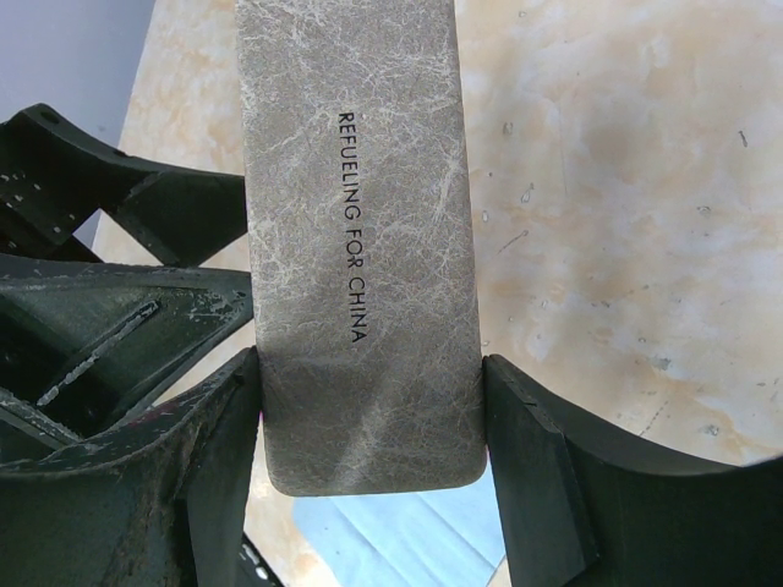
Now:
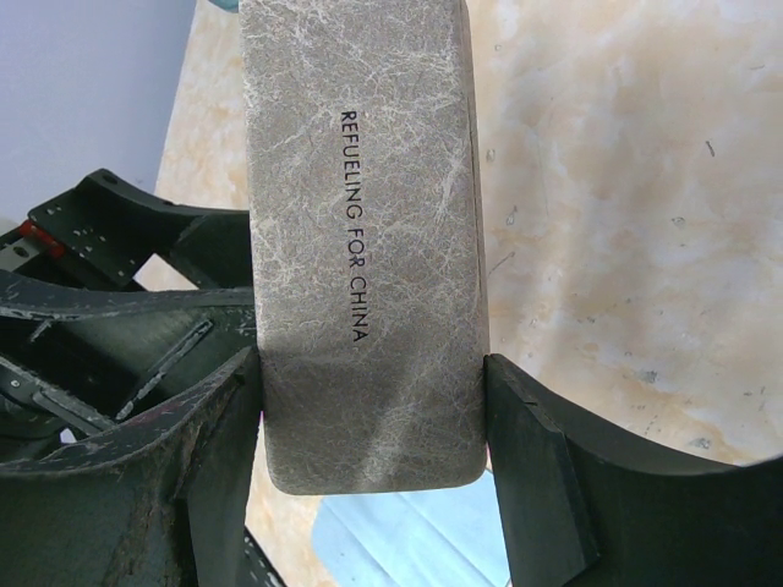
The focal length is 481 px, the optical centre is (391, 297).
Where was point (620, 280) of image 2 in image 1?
[639, 266]
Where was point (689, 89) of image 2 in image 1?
[726, 76]
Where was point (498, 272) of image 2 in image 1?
[509, 250]
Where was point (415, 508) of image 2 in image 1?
hidden
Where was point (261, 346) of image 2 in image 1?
moved
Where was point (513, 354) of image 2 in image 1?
[520, 334]
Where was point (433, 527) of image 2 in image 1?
[426, 504]
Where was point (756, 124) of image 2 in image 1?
out of view
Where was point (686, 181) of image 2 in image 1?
[716, 170]
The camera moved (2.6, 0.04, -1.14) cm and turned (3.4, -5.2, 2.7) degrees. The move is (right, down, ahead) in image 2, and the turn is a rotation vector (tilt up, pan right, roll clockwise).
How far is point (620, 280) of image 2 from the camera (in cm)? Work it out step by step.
Match in image 1: (639, 266)
Lens distortion: small
With the camera's turn undone = (639, 266) rotated by (-3.4, 5.2, -2.7) degrees = (695, 280)
Disparity in x = 695 - 620 = 75 px
Pixels from centre = 695 - 391 = 304 px
Depth = (focal length * move right - pixels from centre * move ahead) / disparity = (481 * 2.6 - 304 * (-1.14)) / 75 = (1250.6 - (-346.56)) / 75 = 1597.16 / 75 = 21.3 cm
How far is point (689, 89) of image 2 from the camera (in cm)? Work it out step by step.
Match in image 1: (726, 76)
Lens distortion: small
With the camera's turn undone = (726, 76) rotated by (-3.4, 5.2, -2.7) degrees = (774, 79)
Disparity in x = 774 - 689 = 85 px
Pixels from centre = 774 - 391 = 383 px
Depth = (focal length * move right - pixels from centre * move ahead) / disparity = (481 * 2.6 - 383 * (-1.14)) / 85 = (1250.6 - (-436.62)) / 85 = 1687.22 / 85 = 19.8 cm
